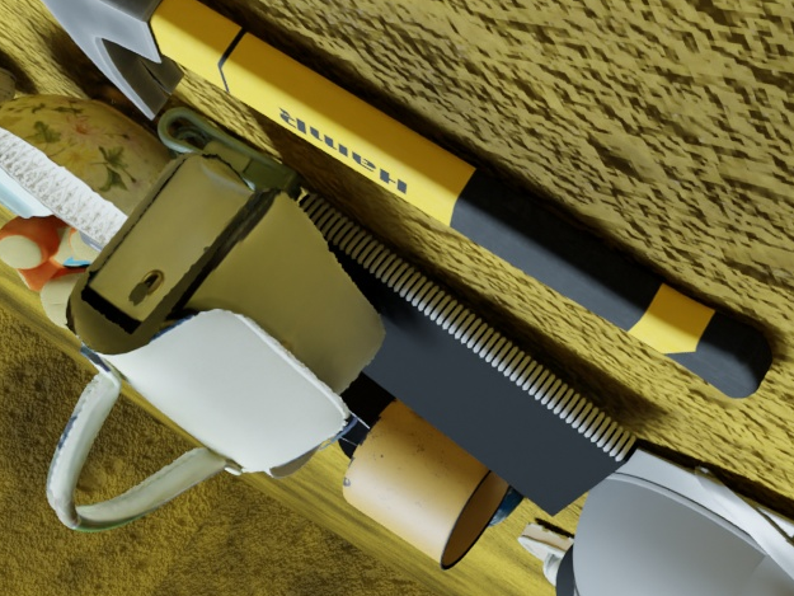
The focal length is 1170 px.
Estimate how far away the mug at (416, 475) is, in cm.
84.7
